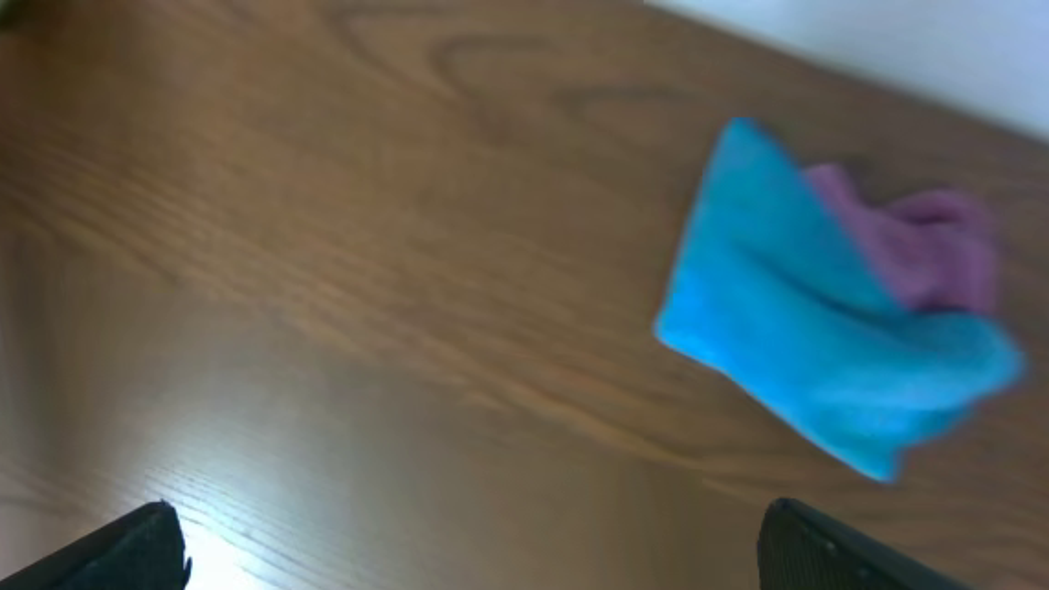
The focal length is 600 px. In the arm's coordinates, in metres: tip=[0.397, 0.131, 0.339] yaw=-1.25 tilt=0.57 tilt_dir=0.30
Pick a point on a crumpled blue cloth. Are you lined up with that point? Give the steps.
Crumpled blue cloth: pixel (807, 330)
Spot straight below the gripper: (457, 440)
Gap right in the image ≈ 0.234 m
Gap up in the image ≈ 0.077 m
Image right, in the arm's axes = (cos(yaw), sin(yaw)) = (cos(-1.25), sin(-1.25)) = (0.315, -0.949)
Image up, in the arm's axes = (-sin(yaw), cos(yaw)) = (0.949, 0.315)
Move = gap right × image right + gap up × image up = 0.234 × (0.315, -0.949) + 0.077 × (0.949, 0.315) = (0.147, -0.198) m
Target = tip + move = (0.397, 0.131) + (0.147, -0.198) = (0.544, -0.067) m
Distance to move = √(0.147² + (-0.198)²) = 0.247 m
Lined up (within 0.02 m)? 0.247 ≥ 0.02, so no
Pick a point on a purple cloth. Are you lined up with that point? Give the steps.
Purple cloth: pixel (923, 248)
Spot straight below the gripper: (457, 440)
Gap right in the image ≈ 0.315 m
Gap up in the image ≈ 0.134 m
Image right, in the arm's axes = (cos(yaw), sin(yaw)) = (cos(-1.25), sin(-1.25)) = (0.315, -0.949)
Image up, in the arm's axes = (-sin(yaw), cos(yaw)) = (0.949, 0.315)
Move = gap right × image right + gap up × image up = 0.315 × (0.315, -0.949) + 0.134 × (0.949, 0.315) = (0.226, -0.257) m
Target = tip + move = (0.397, 0.131) + (0.226, -0.257) = (0.623, -0.126) m
Distance to move = √(0.226² + (-0.257)²) = 0.342 m
Lined up (within 0.02 m)? 0.342 ≥ 0.02, so no
